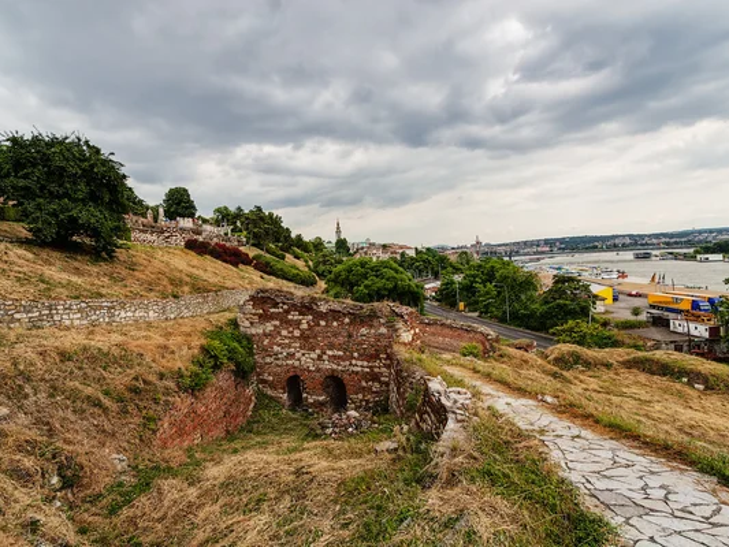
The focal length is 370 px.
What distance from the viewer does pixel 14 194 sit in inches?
571

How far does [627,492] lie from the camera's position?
4.39 metres

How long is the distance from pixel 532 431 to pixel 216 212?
79493mm

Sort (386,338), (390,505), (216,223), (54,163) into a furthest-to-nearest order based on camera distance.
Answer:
(216,223) → (54,163) → (386,338) → (390,505)

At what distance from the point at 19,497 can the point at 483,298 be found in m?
57.7

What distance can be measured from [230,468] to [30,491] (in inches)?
111

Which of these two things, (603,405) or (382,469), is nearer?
(382,469)

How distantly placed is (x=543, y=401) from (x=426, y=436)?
3.14m

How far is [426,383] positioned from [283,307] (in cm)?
619

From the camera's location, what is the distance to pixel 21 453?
564cm

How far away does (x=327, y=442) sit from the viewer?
822 centimetres

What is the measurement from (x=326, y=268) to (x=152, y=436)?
182 ft

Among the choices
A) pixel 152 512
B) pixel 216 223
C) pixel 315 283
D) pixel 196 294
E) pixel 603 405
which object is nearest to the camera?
pixel 152 512

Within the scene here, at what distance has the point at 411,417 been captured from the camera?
9.11m

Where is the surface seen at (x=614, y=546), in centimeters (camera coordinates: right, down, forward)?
(229, 250, 344)

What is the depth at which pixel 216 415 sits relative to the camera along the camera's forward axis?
9.90 metres

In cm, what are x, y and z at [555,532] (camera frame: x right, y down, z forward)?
(190, 258, 372)

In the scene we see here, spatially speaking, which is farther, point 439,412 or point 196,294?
point 196,294

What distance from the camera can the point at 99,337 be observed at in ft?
32.6

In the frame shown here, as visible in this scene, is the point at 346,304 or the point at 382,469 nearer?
the point at 382,469

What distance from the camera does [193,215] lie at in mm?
68672

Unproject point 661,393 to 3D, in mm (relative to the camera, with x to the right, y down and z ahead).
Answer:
(10074, 4081, 12812)

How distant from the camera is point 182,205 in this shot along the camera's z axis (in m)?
66.5
